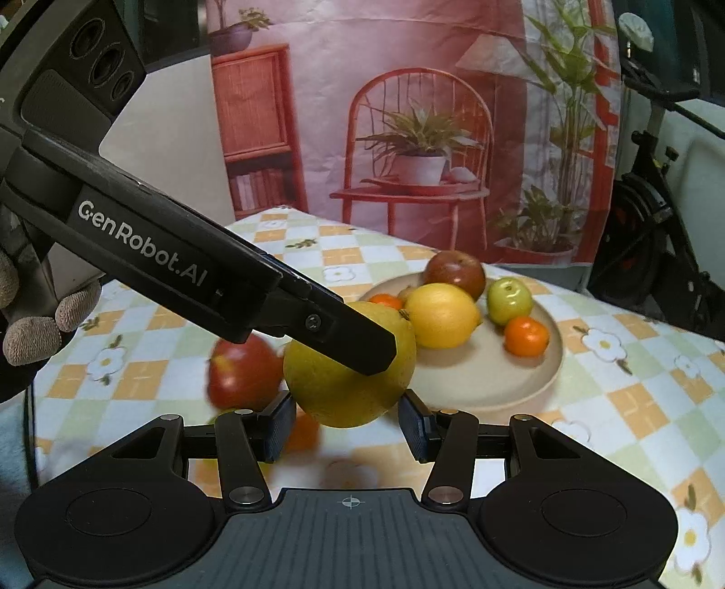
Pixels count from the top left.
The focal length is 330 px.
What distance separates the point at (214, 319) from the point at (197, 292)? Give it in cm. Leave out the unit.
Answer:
0.7
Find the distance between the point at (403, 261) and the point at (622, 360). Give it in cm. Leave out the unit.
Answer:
30.6
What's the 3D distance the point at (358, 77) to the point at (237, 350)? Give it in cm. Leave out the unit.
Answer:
79.7
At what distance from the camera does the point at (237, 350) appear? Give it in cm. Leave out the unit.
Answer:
22.6
